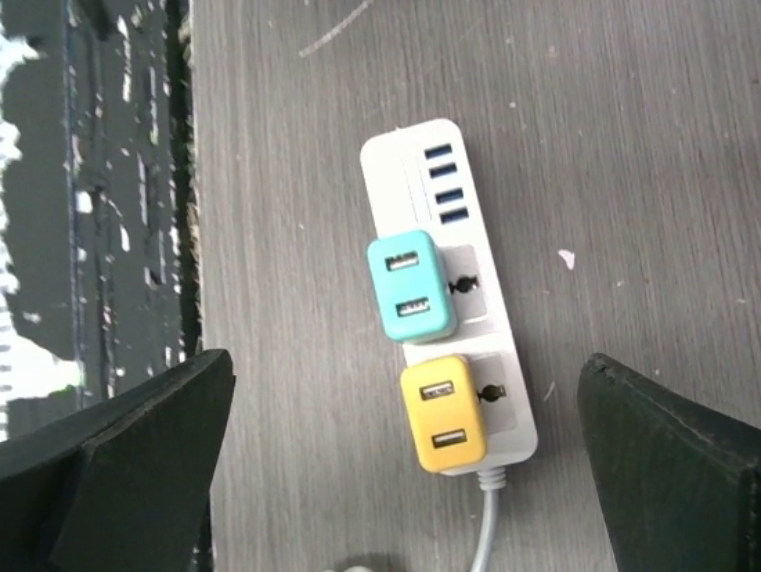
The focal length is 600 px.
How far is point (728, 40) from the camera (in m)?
0.289
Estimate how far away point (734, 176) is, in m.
0.283
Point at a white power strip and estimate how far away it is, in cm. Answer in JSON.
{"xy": [458, 204], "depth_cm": 27.1}
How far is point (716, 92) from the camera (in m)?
0.288
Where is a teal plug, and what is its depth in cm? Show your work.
Pixel: (410, 286)
Opposite edges: (399, 234), (423, 342)
Size in pixels = √((423 − 399)² + (342 − 234)²) = 111 px
Actual size ≈ 4.2 cm
Distance from the camera = focal length × actual size / size in pixels = 600 × 4.2 / 111 = 22.7 cm
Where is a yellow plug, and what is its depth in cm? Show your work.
Pixel: (443, 413)
Opposite edges: (431, 359), (457, 466)
Size in pixels = √((457 − 431)² + (466 − 359)²) = 110 px
Actual size ≈ 4.0 cm
Distance from the camera = focal length × actual size / size in pixels = 600 × 4.0 / 110 = 21.8 cm
